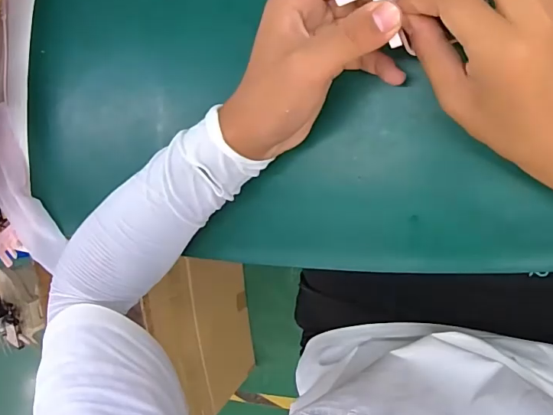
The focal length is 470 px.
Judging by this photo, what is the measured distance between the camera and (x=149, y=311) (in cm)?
84.5

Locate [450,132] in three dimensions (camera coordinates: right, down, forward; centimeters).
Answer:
(12.3, -5.3, 31.5)

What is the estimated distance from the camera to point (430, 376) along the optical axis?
37.6cm

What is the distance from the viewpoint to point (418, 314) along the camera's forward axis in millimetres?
501

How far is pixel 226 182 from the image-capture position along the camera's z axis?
321 millimetres

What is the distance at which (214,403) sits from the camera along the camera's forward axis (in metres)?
1.030

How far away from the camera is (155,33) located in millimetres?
380

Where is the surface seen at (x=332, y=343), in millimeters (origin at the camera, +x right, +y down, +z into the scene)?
(57, 157, 529)

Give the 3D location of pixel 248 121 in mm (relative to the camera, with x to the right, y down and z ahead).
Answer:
(-18, -51, 282)

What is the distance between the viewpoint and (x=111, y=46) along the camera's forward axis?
39.6 cm

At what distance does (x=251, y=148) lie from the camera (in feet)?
0.957

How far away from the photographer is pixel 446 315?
48.0 cm
